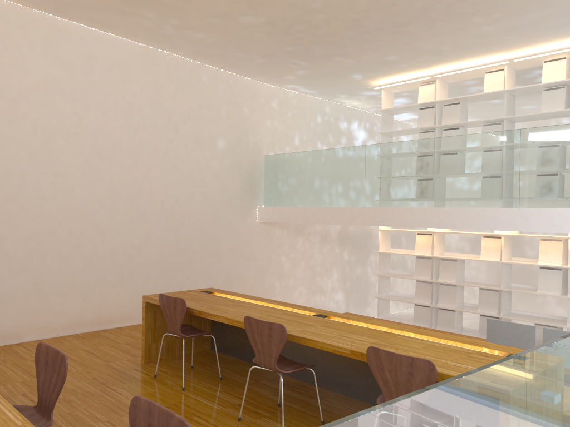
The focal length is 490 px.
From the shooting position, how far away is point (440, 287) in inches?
259

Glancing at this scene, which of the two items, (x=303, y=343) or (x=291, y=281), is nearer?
(x=303, y=343)

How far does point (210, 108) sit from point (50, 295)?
10.1 ft

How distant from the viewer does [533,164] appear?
184 inches

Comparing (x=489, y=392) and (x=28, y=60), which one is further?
(x=28, y=60)

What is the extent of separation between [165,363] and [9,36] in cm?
355

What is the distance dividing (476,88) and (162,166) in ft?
15.6

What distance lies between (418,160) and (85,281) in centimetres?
395

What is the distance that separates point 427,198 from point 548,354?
327cm

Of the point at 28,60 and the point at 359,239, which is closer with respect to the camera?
the point at 28,60

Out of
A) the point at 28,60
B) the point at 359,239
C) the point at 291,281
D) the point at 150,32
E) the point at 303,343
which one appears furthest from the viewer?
the point at 359,239

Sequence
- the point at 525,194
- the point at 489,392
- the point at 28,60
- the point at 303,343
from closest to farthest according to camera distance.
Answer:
the point at 489,392 → the point at 303,343 → the point at 525,194 → the point at 28,60

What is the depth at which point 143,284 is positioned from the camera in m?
5.98

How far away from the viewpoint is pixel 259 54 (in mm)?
6201

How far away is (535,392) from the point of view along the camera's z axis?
7.28 ft

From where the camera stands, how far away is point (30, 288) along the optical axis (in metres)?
5.07

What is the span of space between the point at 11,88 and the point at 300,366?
4.00 metres

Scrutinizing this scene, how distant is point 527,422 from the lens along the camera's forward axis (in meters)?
2.17

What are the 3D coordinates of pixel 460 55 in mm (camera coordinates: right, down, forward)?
(2093, -1894, 5903)

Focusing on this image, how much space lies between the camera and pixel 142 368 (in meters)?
4.26

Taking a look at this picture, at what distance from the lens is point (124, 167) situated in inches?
228

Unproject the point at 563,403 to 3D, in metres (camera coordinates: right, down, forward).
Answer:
(1.37, 0.94, 2.43)

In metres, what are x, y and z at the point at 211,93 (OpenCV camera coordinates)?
(-0.99, -1.62, 6.65)
